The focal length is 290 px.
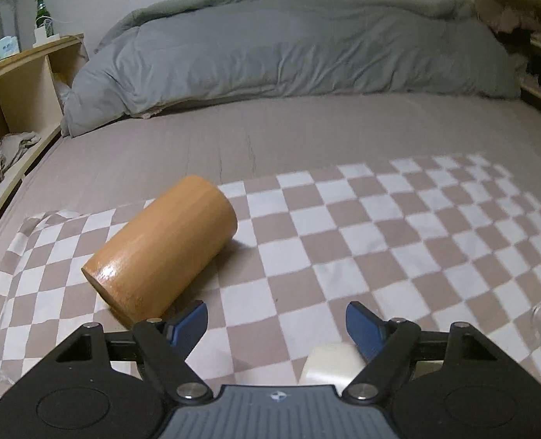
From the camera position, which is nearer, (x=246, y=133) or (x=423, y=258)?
(x=423, y=258)

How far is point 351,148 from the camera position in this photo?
573 millimetres

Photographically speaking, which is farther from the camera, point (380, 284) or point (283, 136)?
point (283, 136)

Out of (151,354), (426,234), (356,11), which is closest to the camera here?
(151,354)

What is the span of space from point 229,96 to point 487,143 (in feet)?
2.44

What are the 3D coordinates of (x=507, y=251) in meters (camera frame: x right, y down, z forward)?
(0.262, 0.031, 0.242)

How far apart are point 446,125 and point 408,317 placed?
698 millimetres

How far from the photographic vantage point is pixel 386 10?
90.2 cm

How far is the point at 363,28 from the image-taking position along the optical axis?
871mm

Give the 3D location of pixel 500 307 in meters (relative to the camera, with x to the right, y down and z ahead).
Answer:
(0.211, 0.077, 0.195)

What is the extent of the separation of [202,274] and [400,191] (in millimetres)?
242

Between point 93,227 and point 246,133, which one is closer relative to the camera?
point 93,227

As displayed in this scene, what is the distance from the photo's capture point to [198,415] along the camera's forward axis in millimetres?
51

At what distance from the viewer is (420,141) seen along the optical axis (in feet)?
1.96

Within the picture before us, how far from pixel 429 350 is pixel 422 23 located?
4.530 feet

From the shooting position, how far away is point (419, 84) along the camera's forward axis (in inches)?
34.54

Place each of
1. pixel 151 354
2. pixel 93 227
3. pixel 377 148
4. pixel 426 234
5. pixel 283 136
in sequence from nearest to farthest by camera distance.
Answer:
1. pixel 151 354
2. pixel 426 234
3. pixel 93 227
4. pixel 377 148
5. pixel 283 136

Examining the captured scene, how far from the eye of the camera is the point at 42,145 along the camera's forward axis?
0.62 meters

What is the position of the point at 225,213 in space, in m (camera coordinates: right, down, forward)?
(-0.036, -0.005, 0.232)

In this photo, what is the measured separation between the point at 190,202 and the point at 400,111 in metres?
0.74

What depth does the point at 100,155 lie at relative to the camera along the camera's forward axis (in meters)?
0.58

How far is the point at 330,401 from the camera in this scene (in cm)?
5.4
